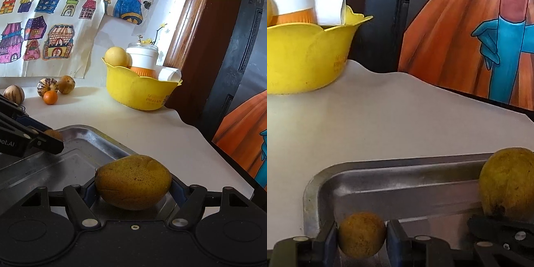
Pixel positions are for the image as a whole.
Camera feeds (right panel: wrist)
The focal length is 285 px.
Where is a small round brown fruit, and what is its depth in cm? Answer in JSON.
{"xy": [362, 236], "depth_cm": 13.1}
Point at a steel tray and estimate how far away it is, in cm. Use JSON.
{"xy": [390, 174], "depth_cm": 22.5}
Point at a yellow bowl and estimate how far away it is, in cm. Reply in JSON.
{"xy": [286, 57], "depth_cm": 28.4}
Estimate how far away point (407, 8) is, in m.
0.584
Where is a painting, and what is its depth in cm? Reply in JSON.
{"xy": [524, 26], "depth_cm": 55.0}
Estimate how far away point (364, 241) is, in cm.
13.1
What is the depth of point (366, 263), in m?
0.167
